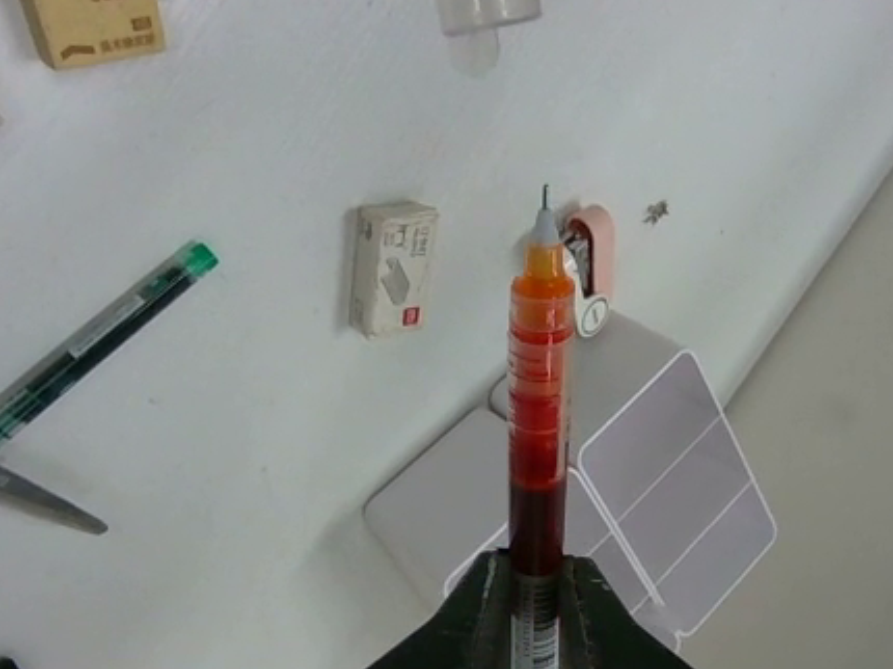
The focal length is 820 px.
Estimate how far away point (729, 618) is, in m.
0.657
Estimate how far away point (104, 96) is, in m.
0.242
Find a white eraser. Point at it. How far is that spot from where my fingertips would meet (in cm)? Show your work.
Where the fingertips would meet: at (532, 570), depth ≈ 14.9 cm
White eraser: at (395, 231), depth ≈ 32.9 cm
Ahead = object depth − fingertip depth = 32.9 − 14.9 = 18.0 cm
Right of the fingertips ≈ -5.5 cm
Down from the fingertips ≈ -11.1 cm
Straight-line distance = √(ahead² + right² + down²) = √(18.0² + (-5.5)² + (-11.1)²) = 21.9 cm
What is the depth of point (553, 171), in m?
0.398
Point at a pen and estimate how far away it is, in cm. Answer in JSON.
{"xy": [543, 291], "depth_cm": 11.2}
